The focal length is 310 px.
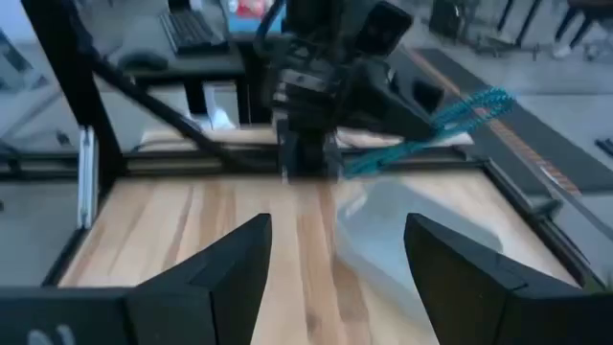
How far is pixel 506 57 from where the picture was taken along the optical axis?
387.1 cm

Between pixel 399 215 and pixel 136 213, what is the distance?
0.435 m

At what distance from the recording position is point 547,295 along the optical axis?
0.183ft

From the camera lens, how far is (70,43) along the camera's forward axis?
413 mm

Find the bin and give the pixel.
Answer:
(402, 230)

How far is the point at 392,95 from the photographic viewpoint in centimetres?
22.9

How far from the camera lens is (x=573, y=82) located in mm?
3327

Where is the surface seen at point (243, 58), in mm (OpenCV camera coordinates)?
(-194, -321, 875)

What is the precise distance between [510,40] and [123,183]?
15.325 ft

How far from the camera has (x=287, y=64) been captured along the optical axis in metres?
0.233

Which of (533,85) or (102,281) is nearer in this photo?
(102,281)

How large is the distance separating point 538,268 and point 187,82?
2.866 feet

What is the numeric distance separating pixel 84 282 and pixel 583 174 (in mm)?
2722

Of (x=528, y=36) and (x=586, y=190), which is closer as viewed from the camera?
(x=586, y=190)

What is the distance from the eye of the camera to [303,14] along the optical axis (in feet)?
0.982

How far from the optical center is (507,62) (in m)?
3.713

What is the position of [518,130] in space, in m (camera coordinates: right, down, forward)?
(1.669, -0.342, 2.500)

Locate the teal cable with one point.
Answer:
[460, 119]

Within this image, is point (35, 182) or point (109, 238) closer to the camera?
point (109, 238)
